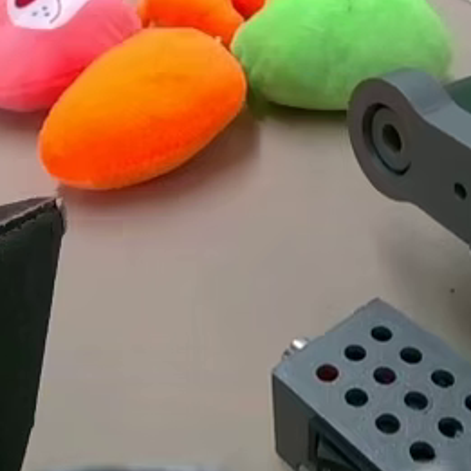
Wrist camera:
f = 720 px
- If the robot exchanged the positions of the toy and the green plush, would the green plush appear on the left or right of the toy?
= left
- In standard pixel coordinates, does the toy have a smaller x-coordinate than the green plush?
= yes
